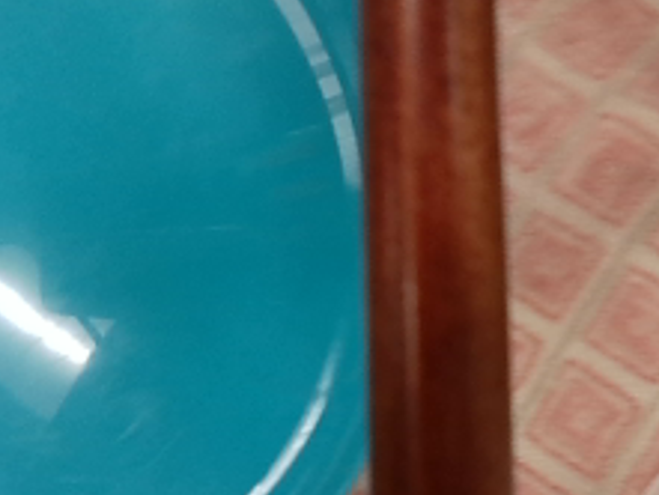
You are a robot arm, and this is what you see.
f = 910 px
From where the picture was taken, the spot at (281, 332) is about 17.7 cm away.
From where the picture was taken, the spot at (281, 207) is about 17.6 cm away.
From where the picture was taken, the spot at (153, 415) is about 17.9 cm away.
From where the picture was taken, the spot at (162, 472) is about 17.9 cm away.
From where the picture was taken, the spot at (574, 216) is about 18.0 cm away.
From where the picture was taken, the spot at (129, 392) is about 17.8 cm away.
